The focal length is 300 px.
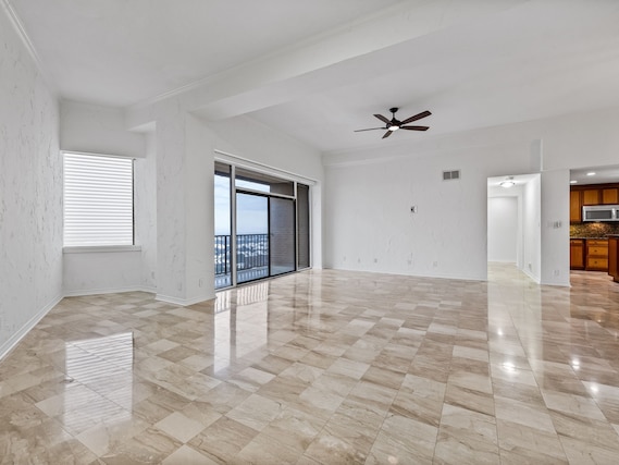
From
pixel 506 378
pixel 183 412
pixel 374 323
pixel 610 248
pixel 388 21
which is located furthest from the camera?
pixel 610 248

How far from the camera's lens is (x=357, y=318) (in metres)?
3.96

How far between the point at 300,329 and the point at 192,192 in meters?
2.64

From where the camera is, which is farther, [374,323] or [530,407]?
[374,323]

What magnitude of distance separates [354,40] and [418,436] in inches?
134

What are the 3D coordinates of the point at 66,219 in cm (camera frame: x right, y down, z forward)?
(-402, -22, 486)

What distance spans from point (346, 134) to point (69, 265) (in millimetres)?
5904

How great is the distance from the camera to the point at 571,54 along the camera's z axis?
12.6 feet

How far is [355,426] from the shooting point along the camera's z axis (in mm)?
1807

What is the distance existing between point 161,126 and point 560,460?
558cm

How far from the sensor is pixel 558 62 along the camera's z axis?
4.03m

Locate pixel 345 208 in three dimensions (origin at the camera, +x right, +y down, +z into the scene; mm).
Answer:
(975, -666, 8524)

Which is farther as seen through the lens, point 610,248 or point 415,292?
point 610,248

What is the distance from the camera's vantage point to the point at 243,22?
10.0 ft

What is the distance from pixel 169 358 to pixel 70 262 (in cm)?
359

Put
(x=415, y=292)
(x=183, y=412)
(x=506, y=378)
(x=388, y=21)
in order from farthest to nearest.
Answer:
(x=415, y=292), (x=388, y=21), (x=506, y=378), (x=183, y=412)

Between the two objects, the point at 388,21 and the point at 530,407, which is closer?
the point at 530,407

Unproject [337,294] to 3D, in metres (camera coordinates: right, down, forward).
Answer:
(0.48, 1.09, 5.37)

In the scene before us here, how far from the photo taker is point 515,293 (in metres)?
5.60

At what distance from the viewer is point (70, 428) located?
1.72 meters

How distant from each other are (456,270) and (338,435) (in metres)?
6.29

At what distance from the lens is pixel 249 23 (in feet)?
10.1

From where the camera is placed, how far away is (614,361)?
279cm
